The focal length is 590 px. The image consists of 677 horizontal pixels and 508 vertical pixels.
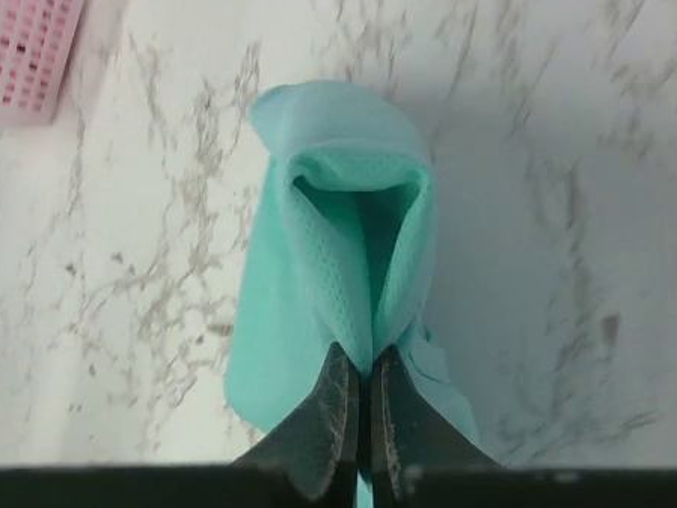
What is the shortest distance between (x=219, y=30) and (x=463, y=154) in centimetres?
21.3

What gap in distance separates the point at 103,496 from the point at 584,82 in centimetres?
27.7

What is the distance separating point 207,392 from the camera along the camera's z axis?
38.9cm

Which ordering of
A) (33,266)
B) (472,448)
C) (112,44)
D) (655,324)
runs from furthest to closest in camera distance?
(33,266) → (112,44) → (655,324) → (472,448)

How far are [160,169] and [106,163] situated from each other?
6.9cm

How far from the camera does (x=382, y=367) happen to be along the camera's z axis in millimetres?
124

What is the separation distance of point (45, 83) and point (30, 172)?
0.087m

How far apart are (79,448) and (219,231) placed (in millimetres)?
222

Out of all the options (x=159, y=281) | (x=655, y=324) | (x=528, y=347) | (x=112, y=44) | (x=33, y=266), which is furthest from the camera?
(x=33, y=266)

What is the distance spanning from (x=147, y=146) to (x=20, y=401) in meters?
0.263

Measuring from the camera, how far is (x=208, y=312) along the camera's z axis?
15.53 inches

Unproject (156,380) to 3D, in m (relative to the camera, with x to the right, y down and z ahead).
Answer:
(-0.128, 0.090, 0.420)

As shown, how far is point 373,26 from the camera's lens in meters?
0.337

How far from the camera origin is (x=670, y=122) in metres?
0.240

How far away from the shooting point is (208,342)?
15.43 inches

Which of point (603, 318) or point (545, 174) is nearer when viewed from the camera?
point (603, 318)

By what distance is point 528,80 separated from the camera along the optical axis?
279mm

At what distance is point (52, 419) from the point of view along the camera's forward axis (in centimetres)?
49.6

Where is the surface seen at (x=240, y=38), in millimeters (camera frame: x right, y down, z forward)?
(-65, -143, 401)

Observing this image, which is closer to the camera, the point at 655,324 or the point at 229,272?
the point at 655,324

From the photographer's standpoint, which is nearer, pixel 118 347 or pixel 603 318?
pixel 603 318

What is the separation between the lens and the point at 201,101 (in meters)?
0.419

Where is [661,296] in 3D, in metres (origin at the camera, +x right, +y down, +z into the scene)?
(0.134, 0.017, 0.235)
